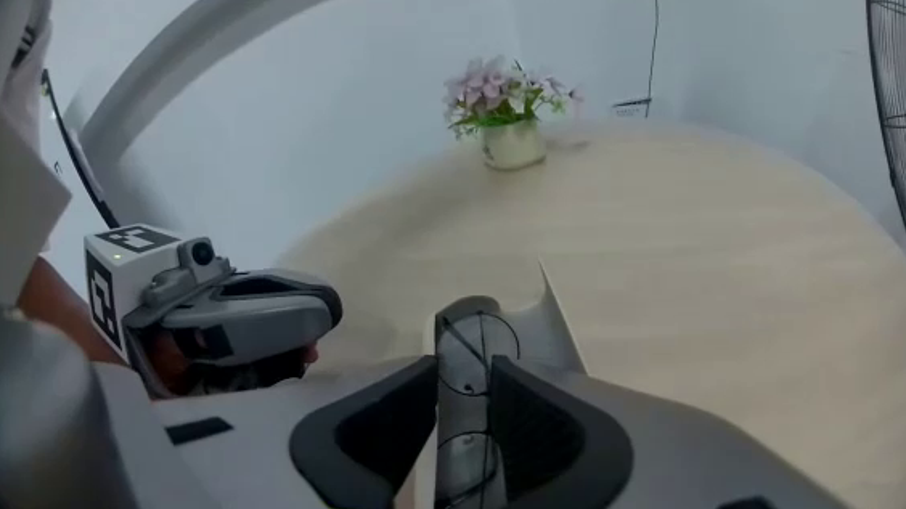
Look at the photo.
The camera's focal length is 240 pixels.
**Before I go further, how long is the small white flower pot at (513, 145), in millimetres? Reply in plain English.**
Measured along its longest side, the small white flower pot at (513, 145) is about 104 millimetres.

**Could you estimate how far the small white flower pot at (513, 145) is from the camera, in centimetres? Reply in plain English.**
The distance between the lens and the small white flower pot at (513, 145) is 39 centimetres.

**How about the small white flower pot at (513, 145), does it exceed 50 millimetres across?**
Yes

